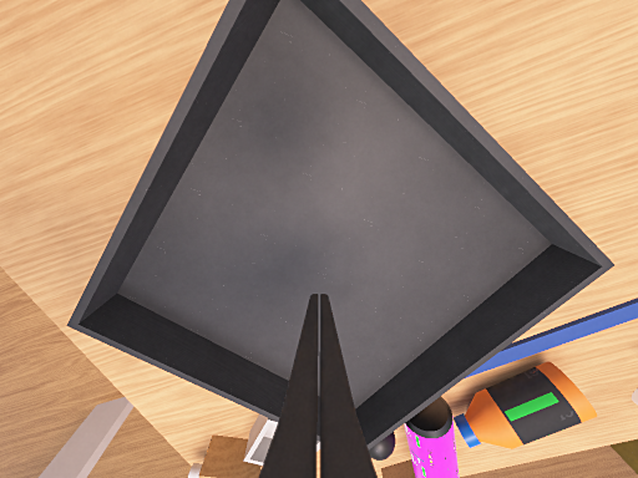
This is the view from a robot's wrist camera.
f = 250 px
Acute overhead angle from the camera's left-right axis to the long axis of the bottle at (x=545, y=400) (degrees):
35°
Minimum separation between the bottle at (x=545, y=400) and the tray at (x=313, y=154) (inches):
3 inches
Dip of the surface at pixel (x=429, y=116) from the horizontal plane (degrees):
89°
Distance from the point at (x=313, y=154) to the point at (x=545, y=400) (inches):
13 inches
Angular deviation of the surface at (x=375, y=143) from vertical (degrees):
90°
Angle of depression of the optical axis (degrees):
68°
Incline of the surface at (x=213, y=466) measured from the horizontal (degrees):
90°
